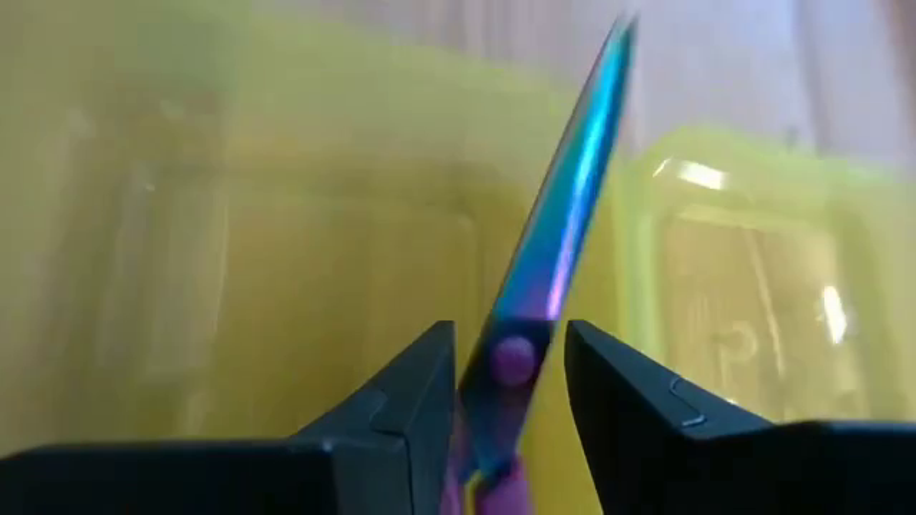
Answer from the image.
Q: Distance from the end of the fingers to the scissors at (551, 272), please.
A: 19 mm
